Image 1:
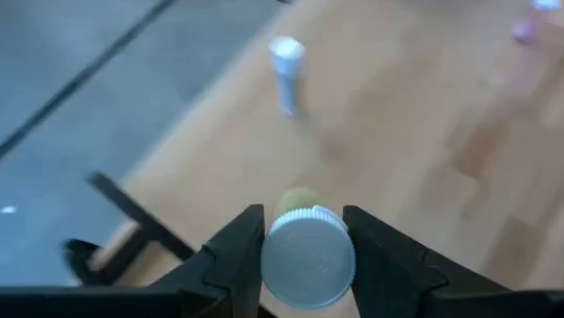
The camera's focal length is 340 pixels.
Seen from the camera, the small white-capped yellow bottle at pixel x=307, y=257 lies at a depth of 8.9 centimetres.
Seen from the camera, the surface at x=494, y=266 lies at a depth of 36.1 centimetres.
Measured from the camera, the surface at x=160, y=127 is 146.3 centimetres away.
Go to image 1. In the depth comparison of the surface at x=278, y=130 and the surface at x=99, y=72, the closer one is the surface at x=278, y=130.
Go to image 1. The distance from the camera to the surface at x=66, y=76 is 165.2 centimetres.
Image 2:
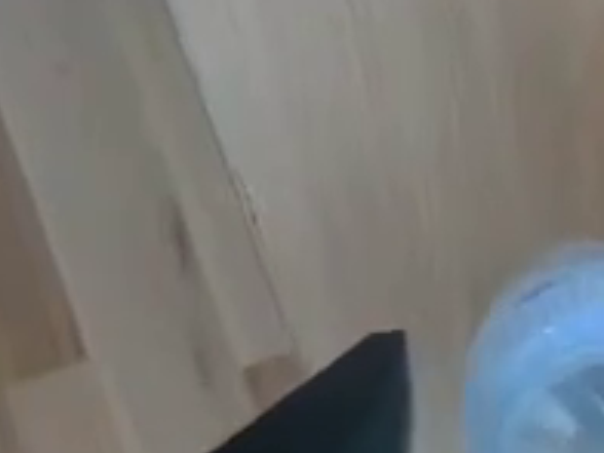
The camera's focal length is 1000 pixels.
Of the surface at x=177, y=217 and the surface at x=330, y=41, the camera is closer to the surface at x=330, y=41.
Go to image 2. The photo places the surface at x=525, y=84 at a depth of 15.4 centimetres.
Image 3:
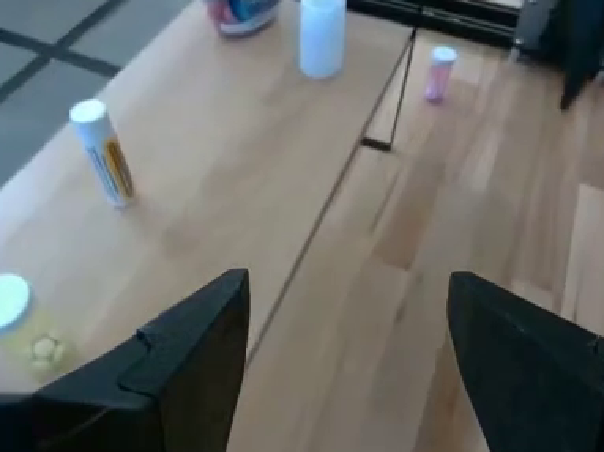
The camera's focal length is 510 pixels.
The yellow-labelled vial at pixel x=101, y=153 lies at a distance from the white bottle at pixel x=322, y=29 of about 17.7 centimetres.
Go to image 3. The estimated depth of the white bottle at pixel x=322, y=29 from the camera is 35.7 centimetres.
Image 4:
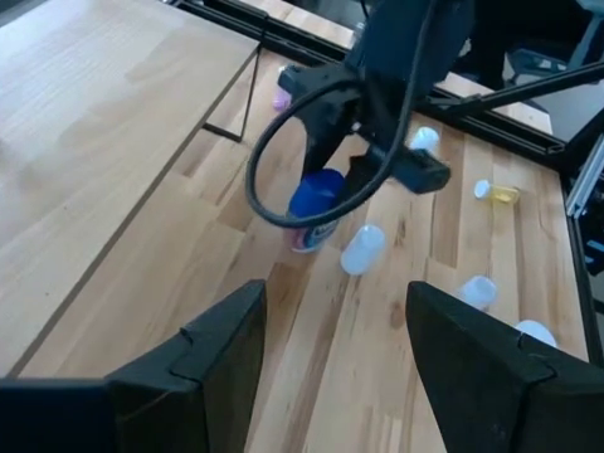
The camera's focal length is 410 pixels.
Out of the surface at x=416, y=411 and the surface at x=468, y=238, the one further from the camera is the surface at x=468, y=238.
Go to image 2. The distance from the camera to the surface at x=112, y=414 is 33.2 centimetres.
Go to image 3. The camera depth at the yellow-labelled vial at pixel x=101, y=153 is 28.0 centimetres.
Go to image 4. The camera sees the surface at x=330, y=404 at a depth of 39.2 centimetres.
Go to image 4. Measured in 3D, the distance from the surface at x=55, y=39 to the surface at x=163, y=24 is 10.3 centimetres.
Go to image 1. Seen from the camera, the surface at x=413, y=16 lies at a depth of 32.7 centimetres.
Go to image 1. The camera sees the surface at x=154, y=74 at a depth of 159.8 centimetres.
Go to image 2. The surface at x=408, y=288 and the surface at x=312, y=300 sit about 1.6 centimetres from each other.
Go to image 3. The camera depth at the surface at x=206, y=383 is 7.3 centimetres.
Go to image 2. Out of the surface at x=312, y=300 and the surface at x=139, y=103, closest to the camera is the surface at x=312, y=300.
